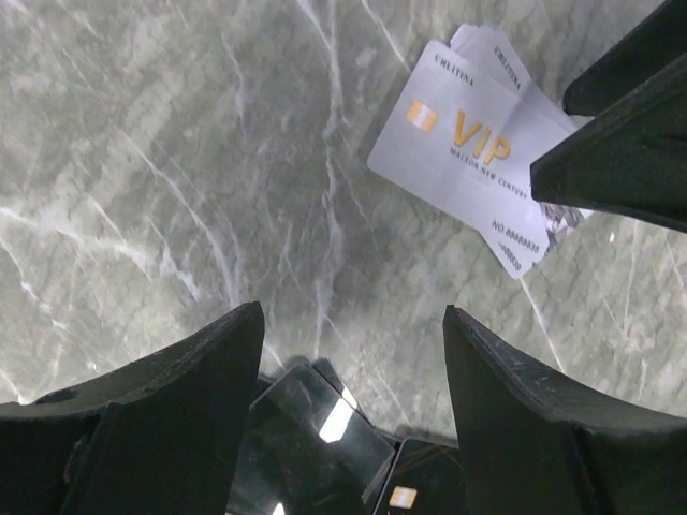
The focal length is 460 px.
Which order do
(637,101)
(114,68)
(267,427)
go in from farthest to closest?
(267,427), (114,68), (637,101)

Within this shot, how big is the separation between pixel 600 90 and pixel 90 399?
196mm

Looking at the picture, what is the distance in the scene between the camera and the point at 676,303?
0.218 m

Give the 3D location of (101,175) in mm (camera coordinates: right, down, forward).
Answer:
(-83, -28, 164)

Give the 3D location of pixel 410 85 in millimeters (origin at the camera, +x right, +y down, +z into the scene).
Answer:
(25, -64, 172)

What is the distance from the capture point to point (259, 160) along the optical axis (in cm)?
17.3

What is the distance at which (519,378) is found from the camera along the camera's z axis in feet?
0.279

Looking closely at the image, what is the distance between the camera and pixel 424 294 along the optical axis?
19.3 cm

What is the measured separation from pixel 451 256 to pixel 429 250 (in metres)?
0.010

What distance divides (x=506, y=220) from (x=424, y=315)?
52 millimetres

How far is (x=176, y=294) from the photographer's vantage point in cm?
17.4

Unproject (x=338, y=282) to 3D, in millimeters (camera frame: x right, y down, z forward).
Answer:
(-2, 10, 185)

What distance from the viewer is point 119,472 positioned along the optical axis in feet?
0.222

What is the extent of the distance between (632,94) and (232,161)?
0.128m

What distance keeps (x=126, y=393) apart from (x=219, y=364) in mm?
32

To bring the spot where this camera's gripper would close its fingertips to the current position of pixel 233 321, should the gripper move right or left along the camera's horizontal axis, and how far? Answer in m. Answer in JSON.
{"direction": "left", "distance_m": 0.032}

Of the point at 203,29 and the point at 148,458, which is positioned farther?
the point at 203,29

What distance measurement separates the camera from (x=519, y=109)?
0.593 ft

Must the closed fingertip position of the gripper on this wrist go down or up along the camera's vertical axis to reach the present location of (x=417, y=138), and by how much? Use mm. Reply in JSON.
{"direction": "up", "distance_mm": 63}

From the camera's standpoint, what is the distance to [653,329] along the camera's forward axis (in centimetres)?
21.8

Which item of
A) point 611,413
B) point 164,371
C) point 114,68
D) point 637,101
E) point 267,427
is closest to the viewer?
point 611,413

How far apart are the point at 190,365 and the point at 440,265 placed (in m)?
0.123

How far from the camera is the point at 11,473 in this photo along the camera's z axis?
2.06 inches

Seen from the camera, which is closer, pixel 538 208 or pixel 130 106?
pixel 130 106

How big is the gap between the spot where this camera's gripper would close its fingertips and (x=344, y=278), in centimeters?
3.7

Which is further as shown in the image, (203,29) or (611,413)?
(203,29)

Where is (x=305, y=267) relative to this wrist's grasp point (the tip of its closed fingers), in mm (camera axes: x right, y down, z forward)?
(-18, -14, 33)
